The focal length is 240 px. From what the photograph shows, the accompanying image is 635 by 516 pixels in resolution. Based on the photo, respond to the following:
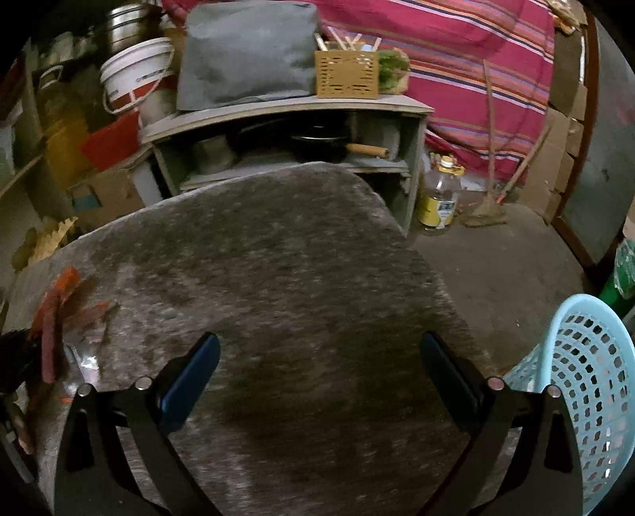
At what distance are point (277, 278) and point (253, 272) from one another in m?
0.022

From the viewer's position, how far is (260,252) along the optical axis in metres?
0.214

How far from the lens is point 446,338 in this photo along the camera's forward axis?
0.478 ft

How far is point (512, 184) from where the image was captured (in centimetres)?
100.6

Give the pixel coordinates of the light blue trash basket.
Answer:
(587, 385)

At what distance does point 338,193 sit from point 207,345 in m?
0.217

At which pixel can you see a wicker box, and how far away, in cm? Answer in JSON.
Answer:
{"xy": [347, 74], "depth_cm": 46.3}

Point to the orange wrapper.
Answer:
(66, 282)

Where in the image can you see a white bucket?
[135,76]

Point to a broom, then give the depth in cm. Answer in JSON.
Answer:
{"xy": [488, 206], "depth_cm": 99.7}

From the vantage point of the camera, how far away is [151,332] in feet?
0.531

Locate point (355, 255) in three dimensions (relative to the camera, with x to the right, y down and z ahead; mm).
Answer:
(31, -5, 202)

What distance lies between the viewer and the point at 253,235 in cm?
23.1

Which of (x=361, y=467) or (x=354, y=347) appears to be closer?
(x=361, y=467)

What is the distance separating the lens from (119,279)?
0.203m

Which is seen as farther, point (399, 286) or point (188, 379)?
point (399, 286)

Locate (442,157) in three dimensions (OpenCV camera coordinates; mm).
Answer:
(482, -403, 803)

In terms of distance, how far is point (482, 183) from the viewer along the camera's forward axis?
1.045 meters

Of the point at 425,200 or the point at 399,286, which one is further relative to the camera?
the point at 425,200

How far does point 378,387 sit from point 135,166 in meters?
0.682

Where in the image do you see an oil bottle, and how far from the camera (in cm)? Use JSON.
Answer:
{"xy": [439, 197], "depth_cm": 86.5}

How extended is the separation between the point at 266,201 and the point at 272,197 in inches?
0.40

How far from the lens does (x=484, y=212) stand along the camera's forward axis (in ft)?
3.290
